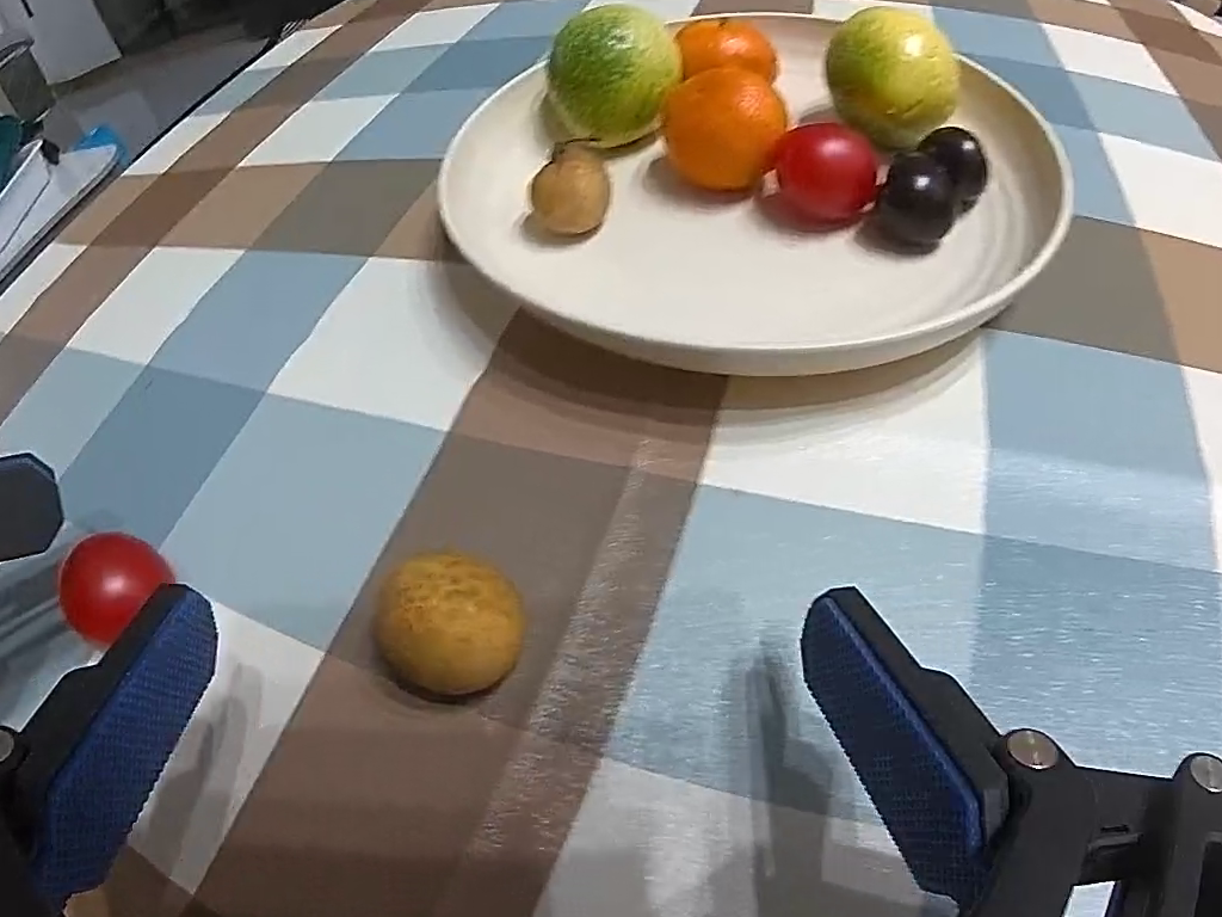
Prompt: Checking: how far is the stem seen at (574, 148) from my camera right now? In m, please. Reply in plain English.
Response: The stem seen at (574, 148) has a depth from the camera of 0.225 meters.

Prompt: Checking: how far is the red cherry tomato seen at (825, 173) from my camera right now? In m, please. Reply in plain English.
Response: The red cherry tomato seen at (825, 173) has a depth from the camera of 0.193 meters.

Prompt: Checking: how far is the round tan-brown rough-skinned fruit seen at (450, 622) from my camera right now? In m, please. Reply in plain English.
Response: The round tan-brown rough-skinned fruit seen at (450, 622) has a depth from the camera of 0.133 meters.

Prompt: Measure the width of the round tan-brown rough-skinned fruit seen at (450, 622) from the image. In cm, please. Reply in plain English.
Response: Measured across, the round tan-brown rough-skinned fruit seen at (450, 622) comes to 3.0 centimeters.

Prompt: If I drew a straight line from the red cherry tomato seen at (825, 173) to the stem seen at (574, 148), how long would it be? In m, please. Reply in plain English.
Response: The real-world distance between the red cherry tomato seen at (825, 173) and the stem seen at (574, 148) is approximately 0.079 meters.

